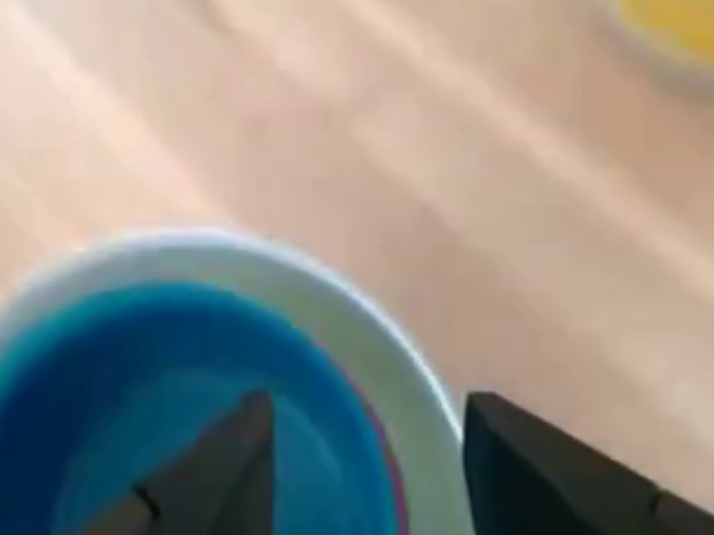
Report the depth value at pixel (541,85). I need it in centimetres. Approximately 24.1 centimetres.
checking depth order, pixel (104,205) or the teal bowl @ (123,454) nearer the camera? The teal bowl @ (123,454) is in front.
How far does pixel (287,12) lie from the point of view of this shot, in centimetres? Pixel (287,12) sits about 26.3 centimetres away.
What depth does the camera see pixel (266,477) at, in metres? Looks like 0.090 metres.
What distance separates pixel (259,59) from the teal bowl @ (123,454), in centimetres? Straight line: 13.9 centimetres.
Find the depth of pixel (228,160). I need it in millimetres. The depth is 251 millimetres.
